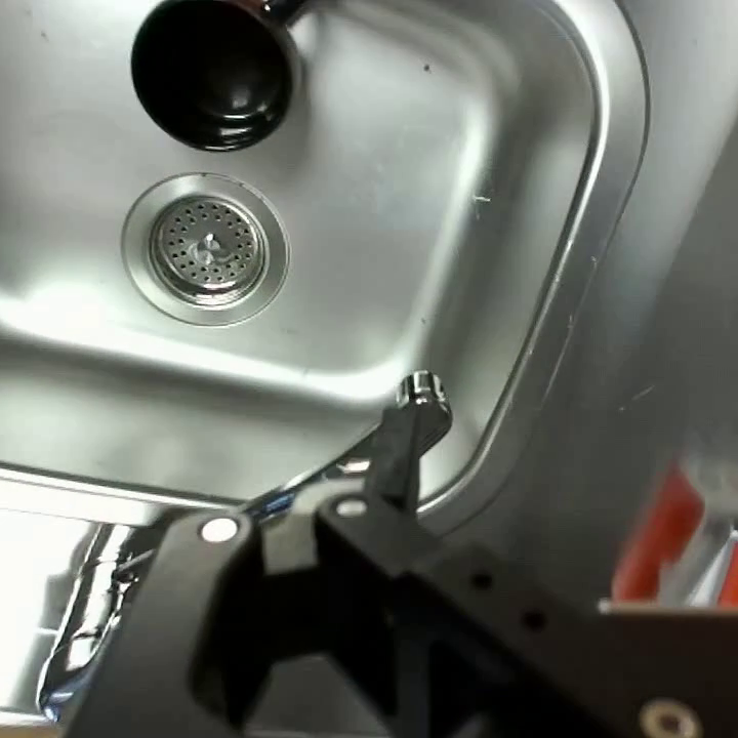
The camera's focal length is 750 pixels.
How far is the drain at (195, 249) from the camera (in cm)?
54.2
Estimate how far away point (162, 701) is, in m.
0.078
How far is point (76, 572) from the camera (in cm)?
52.9
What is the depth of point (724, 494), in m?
0.594
